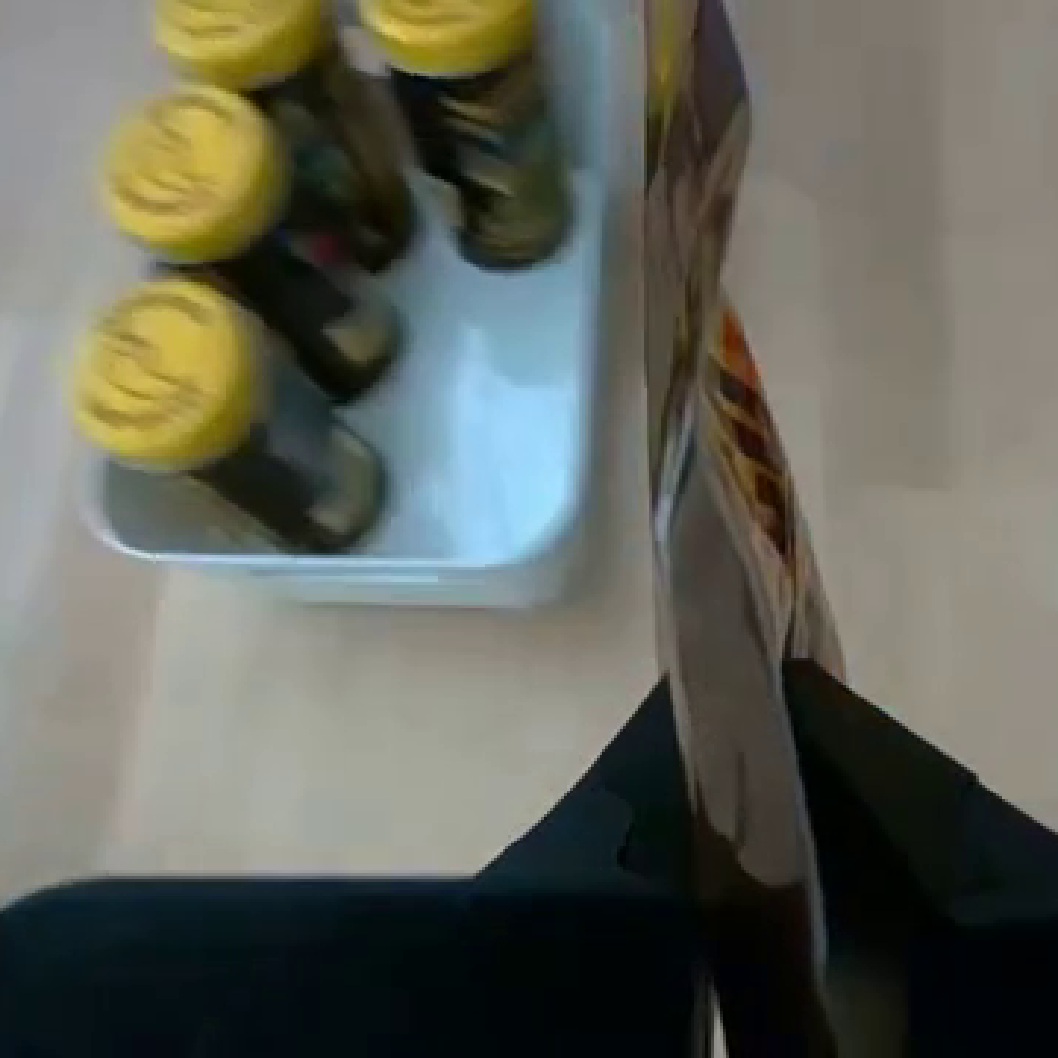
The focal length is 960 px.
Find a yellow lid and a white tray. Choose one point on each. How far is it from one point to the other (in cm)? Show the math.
Yellow lid: pixel (198, 157), depth ~ 25.4 cm
White tray: pixel (471, 415), depth ~ 34.6 cm
Gap in the image plane ~ 8.2 cm
Depth gap = 34.6 - 25.4 = 9.2 cm
Distance = sqrt(gap in the image plane**2 + depth gap**2) = sqrt(8.2**2 + 9.2**2) = 12.3 cm
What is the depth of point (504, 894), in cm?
3.5
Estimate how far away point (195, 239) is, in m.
0.252
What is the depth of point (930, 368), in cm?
34.3
